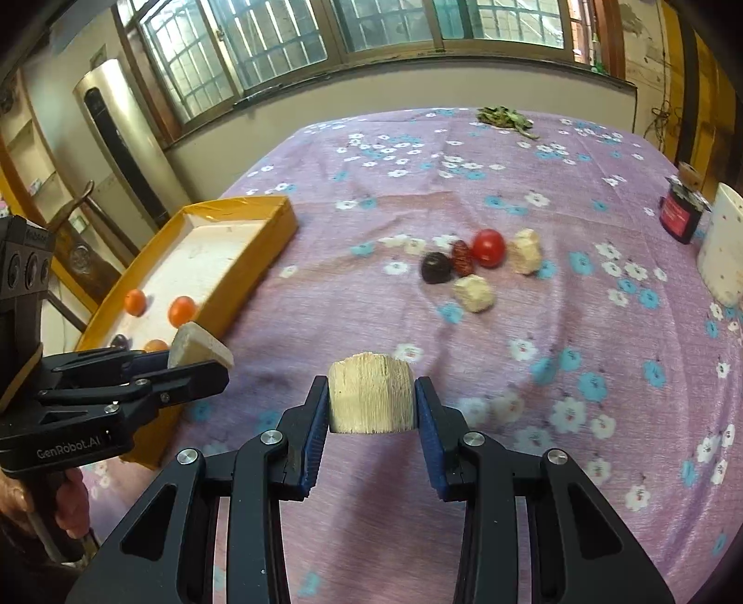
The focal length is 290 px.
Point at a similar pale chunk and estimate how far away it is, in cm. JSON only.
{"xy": [473, 290], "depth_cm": 18.3}
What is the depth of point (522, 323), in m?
0.178
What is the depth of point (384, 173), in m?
0.357
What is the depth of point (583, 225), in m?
0.220
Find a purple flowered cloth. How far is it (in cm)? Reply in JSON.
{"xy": [607, 355], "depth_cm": 14.6}
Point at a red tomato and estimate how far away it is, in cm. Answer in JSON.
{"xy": [488, 246], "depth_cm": 19.9}
